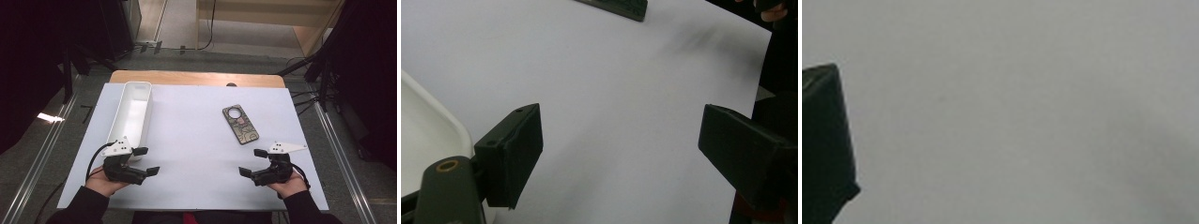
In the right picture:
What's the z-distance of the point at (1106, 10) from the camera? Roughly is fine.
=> 0.22 m.
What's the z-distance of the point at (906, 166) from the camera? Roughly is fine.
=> 0.22 m.
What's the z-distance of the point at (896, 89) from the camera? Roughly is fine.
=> 0.24 m.
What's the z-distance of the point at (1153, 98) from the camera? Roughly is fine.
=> 0.19 m.
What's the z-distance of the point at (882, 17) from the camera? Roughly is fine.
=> 0.28 m.
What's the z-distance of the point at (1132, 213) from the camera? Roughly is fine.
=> 0.17 m.
